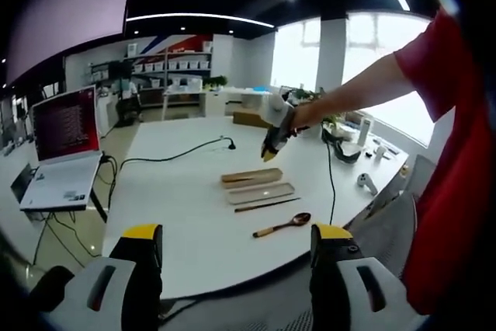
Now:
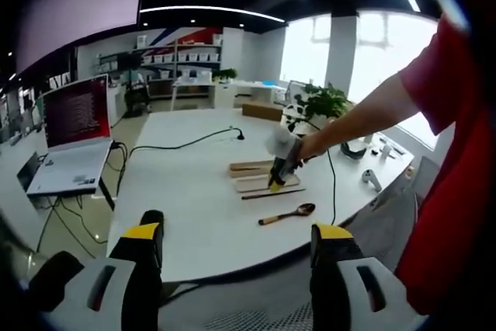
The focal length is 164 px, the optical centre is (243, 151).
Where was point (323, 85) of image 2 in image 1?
[314, 90]
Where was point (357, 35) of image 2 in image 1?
[347, 37]
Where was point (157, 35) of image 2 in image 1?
[147, 43]
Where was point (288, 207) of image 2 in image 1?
[283, 218]
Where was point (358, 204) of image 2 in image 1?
[355, 209]
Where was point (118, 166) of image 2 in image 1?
[108, 180]
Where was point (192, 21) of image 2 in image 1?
[182, 28]
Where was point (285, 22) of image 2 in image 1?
[274, 27]
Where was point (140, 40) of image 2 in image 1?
[131, 48]
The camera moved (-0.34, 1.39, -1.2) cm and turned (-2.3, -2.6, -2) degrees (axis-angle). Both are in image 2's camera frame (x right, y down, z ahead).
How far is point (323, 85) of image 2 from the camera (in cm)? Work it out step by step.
In image 1: (314, 90)
Lens distortion: too large to triangulate
Depth ~ 304.4 cm
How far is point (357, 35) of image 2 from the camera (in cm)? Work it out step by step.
In image 1: (347, 37)
Lens distortion: too large to triangulate
Depth ~ 187.1 cm
